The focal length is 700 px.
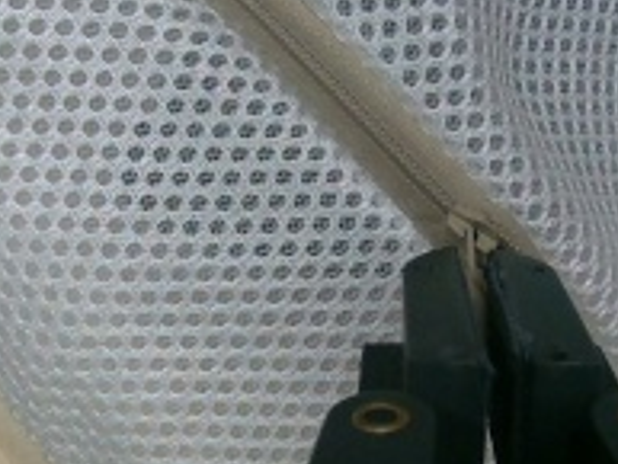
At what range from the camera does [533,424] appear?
7.0 cm

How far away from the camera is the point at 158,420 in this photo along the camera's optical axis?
0.122 m

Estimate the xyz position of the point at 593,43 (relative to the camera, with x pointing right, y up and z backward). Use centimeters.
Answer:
(6.0, 4.0, -14.2)

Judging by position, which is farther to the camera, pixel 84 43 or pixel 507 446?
pixel 84 43

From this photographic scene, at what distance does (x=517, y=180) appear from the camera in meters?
0.112

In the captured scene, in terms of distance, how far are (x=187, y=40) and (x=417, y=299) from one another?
0.195ft

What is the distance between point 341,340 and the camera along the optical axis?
4.72 inches

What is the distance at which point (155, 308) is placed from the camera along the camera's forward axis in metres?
0.120

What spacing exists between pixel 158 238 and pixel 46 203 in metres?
0.018

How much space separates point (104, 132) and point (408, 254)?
53mm

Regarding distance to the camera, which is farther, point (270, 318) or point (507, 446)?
point (270, 318)

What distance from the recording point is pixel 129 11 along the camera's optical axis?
11.9cm

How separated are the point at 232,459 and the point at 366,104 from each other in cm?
6.5

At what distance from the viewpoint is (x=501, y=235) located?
4.51 inches

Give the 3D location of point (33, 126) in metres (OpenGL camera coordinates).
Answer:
(-0.043, 0.017, -0.119)

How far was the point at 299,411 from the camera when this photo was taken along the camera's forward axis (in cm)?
12.1

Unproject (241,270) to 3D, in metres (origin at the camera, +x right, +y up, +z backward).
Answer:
(-0.011, -0.007, -0.119)

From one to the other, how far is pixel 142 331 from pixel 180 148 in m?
0.031

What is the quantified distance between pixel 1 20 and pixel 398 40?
2.42 inches

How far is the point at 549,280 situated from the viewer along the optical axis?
8.9 centimetres
